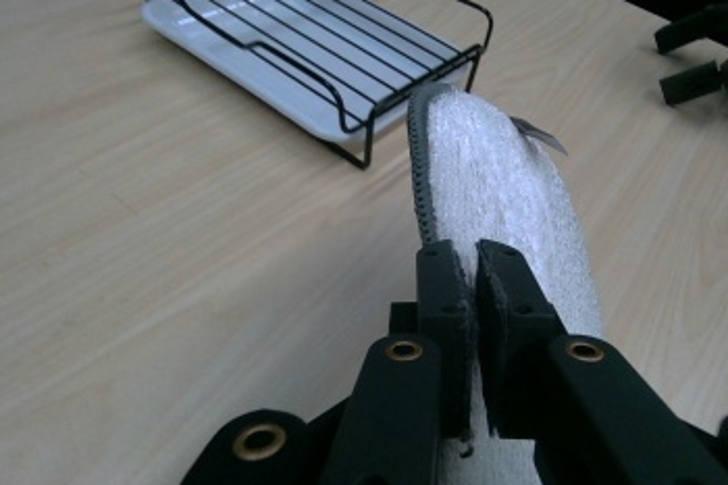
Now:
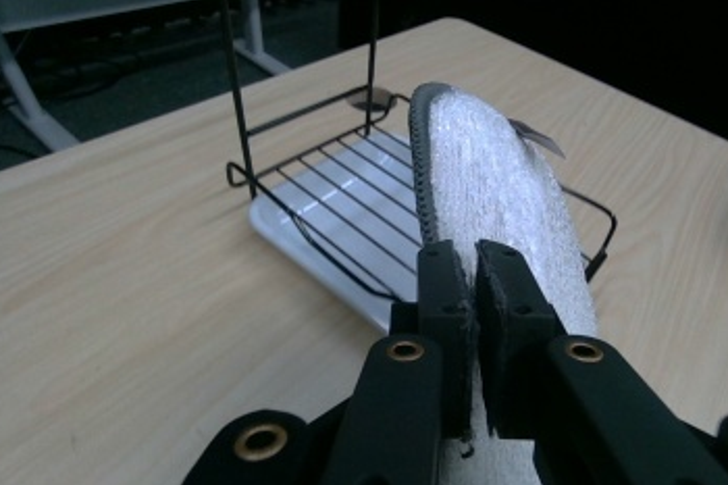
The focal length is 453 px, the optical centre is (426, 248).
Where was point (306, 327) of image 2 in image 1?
[201, 104]
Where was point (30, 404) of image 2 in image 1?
out of view
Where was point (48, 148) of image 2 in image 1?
out of view
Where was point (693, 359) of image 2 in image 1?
[565, 150]
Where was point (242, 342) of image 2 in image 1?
[137, 109]
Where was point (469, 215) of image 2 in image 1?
moved
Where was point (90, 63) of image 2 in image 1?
out of view
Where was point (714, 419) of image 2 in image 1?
[573, 189]
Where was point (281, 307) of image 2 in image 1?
[179, 88]
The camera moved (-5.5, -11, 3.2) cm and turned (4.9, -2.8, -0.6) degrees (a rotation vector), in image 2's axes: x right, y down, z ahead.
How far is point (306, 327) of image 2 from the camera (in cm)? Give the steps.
Same point in image 1: (201, 104)
Lens distortion: small
Corrected for the turn = (201, 104) rotated by (-4.9, 2.8, 0.6) degrees = (234, 146)
Shift in y = 146 - 327 = -181 px
Pixels from centre = 146 - 248 = -102 px
Depth = (focal length · move down - pixels from centre · move ahead) / shift = (453 · (-11) - (-102) · 3.2) / (-181) = (-4983 - (-326.4)) / (-181) = -4656.6 / (-181) = 25.7 cm
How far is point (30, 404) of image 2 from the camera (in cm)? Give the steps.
Same point in image 1: out of view, so can't triangulate
Estimated depth ≈ 20.6 cm
